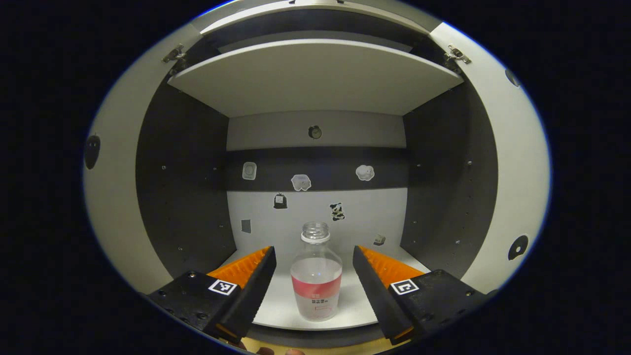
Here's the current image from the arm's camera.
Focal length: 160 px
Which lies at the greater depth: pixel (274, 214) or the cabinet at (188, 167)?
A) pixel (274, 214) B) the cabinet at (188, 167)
A
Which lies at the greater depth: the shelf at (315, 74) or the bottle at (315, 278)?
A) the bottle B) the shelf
B
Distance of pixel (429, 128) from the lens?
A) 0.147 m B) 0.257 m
B
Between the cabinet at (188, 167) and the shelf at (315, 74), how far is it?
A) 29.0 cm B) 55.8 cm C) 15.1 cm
A
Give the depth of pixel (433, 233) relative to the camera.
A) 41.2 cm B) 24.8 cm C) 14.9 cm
B
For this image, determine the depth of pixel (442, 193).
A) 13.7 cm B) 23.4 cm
B
